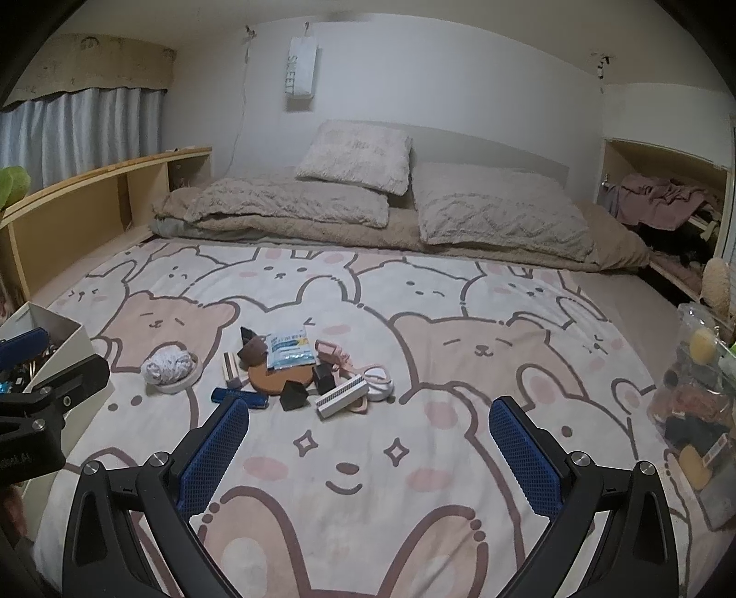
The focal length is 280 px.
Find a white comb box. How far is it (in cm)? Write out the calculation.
Position in the image: (353, 389)
Endpoints: (317, 411), (366, 381)
Apparent size = √((366 − 317)² + (411 − 381)²) = 57 px
Actual size ≈ 6.6 cm
Depth = focal length × actual size ÷ apparent size = 280 × 6.6 ÷ 57 = 32.4 cm
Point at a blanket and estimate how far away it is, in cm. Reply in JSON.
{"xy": [402, 499], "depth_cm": 23.3}
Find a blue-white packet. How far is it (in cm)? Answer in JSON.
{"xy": [290, 347], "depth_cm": 40.0}
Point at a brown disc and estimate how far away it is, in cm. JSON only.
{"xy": [269, 382], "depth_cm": 34.7}
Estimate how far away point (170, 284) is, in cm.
55.1
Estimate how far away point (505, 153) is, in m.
1.008
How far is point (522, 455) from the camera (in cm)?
7.7
